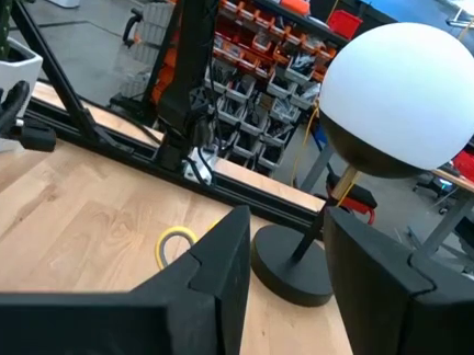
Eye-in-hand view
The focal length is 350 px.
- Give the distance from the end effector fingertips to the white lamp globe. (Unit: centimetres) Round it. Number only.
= 34
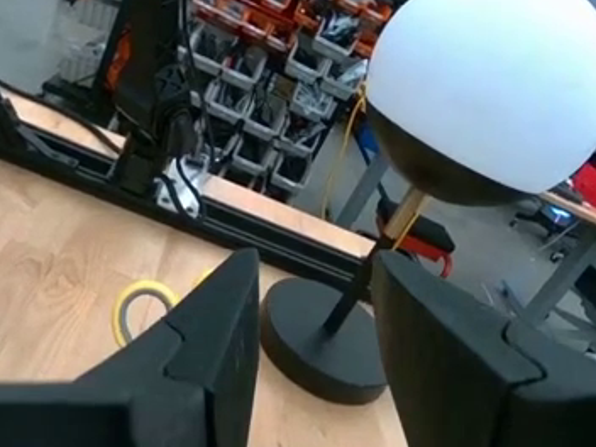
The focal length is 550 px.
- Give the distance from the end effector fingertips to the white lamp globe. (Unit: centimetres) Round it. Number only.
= 34
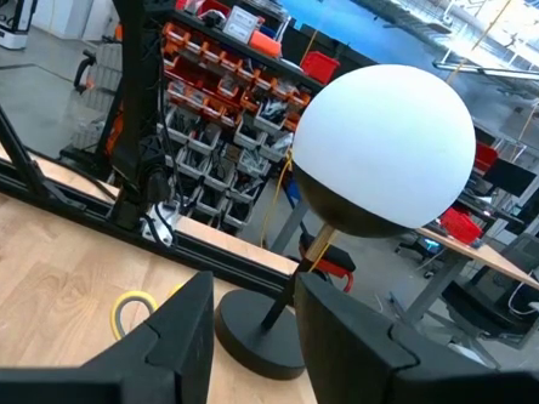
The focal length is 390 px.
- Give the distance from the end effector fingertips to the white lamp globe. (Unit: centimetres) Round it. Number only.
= 35
